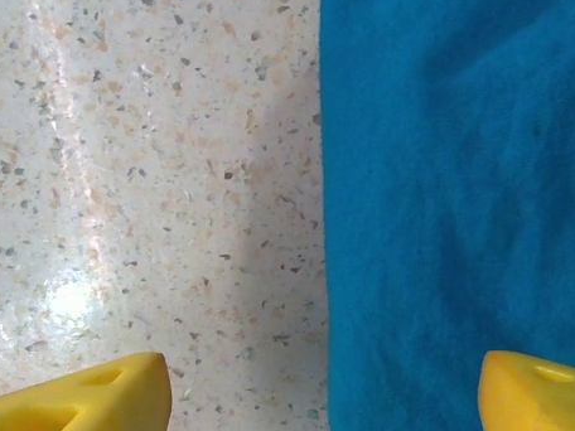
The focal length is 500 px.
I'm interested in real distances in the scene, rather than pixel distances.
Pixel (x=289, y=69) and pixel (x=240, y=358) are 8 centimeters apart.
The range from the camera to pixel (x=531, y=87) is 11 centimeters.
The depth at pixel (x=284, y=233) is 13 centimeters.
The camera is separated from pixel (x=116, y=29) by 12 centimeters.
